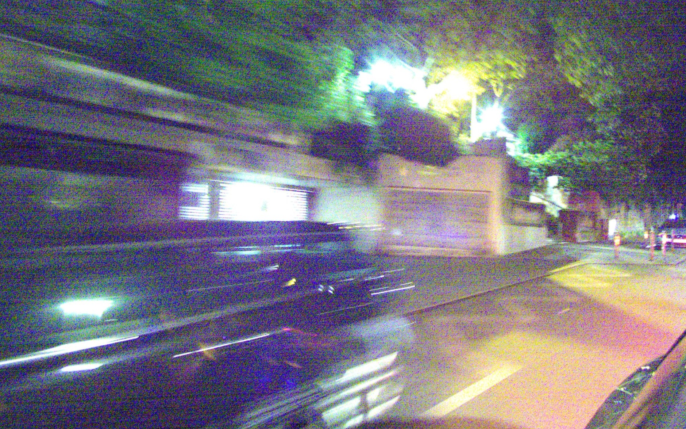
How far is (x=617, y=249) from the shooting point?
14033mm

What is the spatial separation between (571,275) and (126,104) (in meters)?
9.95

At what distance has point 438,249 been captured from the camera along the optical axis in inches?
478

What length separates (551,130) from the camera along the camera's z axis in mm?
25250

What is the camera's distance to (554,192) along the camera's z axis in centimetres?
2322

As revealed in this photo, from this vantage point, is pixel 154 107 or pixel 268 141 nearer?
pixel 154 107

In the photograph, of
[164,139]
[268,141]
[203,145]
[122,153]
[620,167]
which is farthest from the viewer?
[620,167]

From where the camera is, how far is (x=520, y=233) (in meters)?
13.0

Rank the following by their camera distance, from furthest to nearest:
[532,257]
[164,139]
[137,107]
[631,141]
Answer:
1. [631,141]
2. [532,257]
3. [164,139]
4. [137,107]

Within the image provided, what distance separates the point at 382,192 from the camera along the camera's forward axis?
40.2 ft

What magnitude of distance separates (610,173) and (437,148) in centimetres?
1300

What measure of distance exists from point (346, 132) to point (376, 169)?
64.4 inches

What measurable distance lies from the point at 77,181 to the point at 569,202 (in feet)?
77.3

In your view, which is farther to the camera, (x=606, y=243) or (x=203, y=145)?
(x=606, y=243)

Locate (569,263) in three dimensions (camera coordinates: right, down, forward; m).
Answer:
(6.65, 1.38, 10.79)

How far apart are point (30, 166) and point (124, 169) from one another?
4.42 ft

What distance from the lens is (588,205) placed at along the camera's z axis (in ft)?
66.7

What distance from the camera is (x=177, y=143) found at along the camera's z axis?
720cm

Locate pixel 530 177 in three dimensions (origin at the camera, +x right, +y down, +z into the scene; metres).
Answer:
(10.97, -2.06, 21.43)

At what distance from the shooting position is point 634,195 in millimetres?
23045

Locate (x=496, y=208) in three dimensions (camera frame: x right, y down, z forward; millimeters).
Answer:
(5082, -205, 12074)

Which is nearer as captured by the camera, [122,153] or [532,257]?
[122,153]

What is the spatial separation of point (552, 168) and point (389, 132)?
17858 mm
